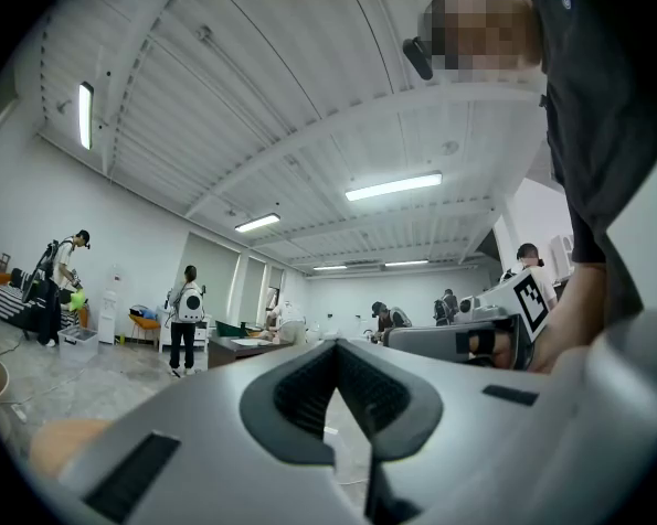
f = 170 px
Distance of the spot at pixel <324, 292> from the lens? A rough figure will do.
I'd say 583 centimeters.
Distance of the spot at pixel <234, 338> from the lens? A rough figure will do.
I'd say 159 centimeters.
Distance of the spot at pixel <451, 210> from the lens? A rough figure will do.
I'd say 233 centimeters.
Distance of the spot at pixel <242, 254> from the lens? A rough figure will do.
I'd say 441 centimeters.
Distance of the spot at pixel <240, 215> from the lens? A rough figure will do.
I'd say 319 centimeters.
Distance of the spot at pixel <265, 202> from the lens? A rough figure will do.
I'd say 276 centimeters.
